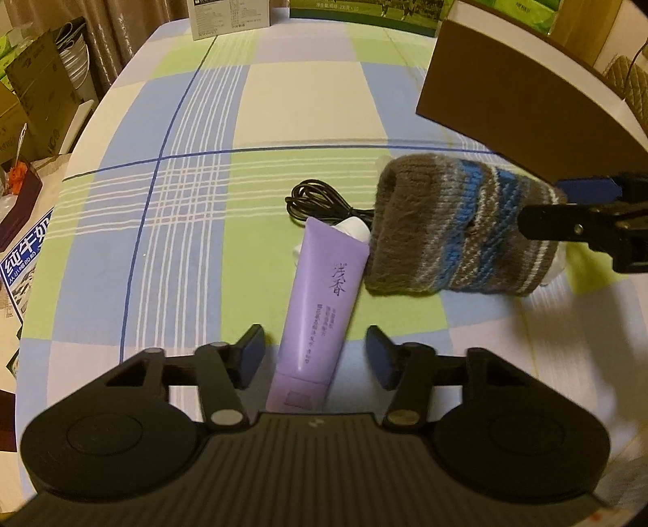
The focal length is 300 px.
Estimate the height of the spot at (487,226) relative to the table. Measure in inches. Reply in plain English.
The spot at (487,226) is 2.2 inches above the table.

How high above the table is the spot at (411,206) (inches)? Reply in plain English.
Measured up from the table, the spot at (411,206) is at 2.8 inches.

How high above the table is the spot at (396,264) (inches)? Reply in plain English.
The spot at (396,264) is 1.4 inches above the table.

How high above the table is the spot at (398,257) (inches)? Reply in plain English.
Measured up from the table, the spot at (398,257) is at 1.6 inches.

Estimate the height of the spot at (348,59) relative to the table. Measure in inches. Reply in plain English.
Measured up from the table, the spot at (348,59) is at 0.0 inches.

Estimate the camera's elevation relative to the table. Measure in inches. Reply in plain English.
The lens's height over the table is 7.3 inches.

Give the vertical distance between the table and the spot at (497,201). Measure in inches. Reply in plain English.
The spot at (497,201) is 2.8 inches above the table.

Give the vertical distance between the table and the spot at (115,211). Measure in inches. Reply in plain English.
Relative to the table, the height of the spot at (115,211) is 0.0 inches.

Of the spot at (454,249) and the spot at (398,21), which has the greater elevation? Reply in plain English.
Of the spot at (454,249) and the spot at (398,21), the spot at (454,249) is higher.

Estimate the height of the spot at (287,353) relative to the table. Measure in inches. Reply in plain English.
Measured up from the table, the spot at (287,353) is at 1.2 inches.

